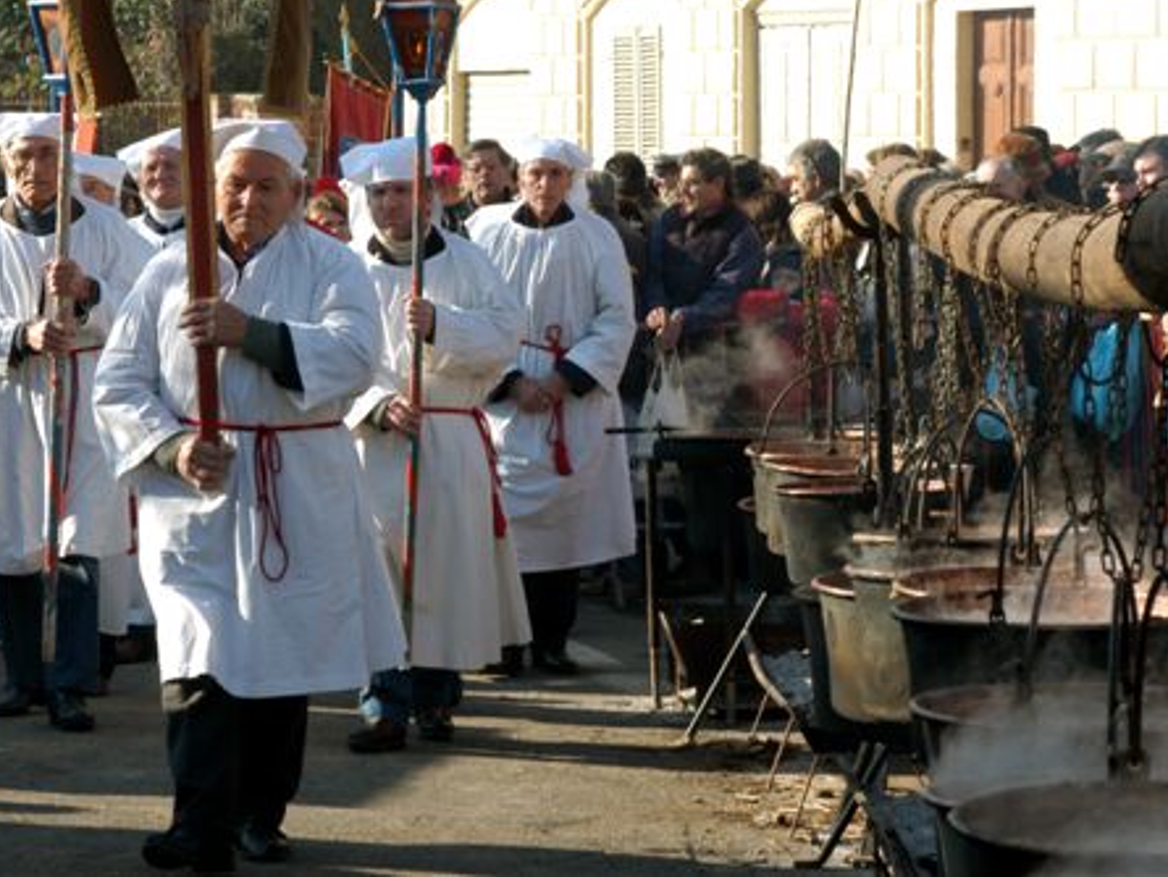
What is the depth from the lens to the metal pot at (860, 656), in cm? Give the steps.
Edge pixels: (852, 572), (875, 724)
Actual span across the view: about 35.3 cm
Apparent span = sqrt((875 - 852)^2 + (724 - 572)^2) = 154 px
Focal length: about 3070 px
Distance from the camera = focal length * actual span / apparent span = 3070 * 35.3 / 154 = 703.7 cm
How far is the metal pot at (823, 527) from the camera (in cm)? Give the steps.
Edge pixels: (805, 481), (805, 589)
Actual span across the view: about 29.8 cm
Apparent span = 589 - 481 = 108 px
Distance from the camera = focal length * actual span / apparent span = 3070 * 29.8 / 108 = 847.1 cm
